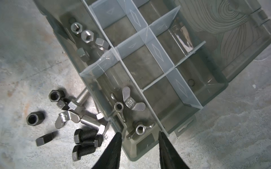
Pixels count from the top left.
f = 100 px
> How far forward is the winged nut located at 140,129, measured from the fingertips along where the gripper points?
6 centimeters
